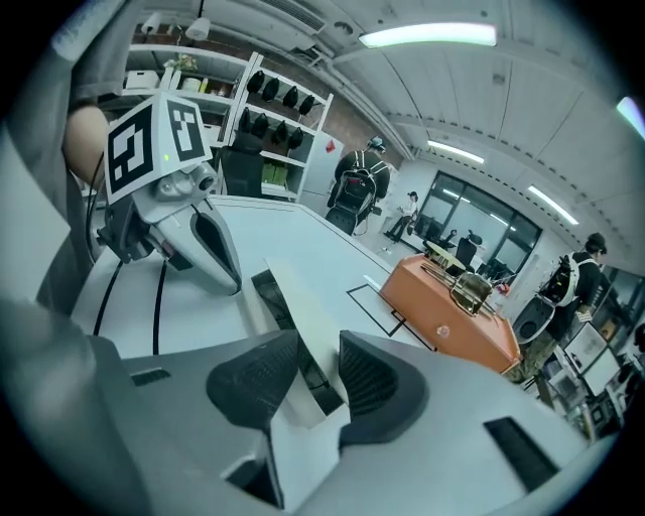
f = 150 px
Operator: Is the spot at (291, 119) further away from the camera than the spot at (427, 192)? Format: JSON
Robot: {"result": false}
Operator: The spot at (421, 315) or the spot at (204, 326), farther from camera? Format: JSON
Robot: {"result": "spot at (421, 315)"}
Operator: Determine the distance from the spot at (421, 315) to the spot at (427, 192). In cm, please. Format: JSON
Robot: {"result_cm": 531}
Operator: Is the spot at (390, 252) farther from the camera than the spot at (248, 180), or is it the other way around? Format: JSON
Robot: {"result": "spot at (390, 252)"}
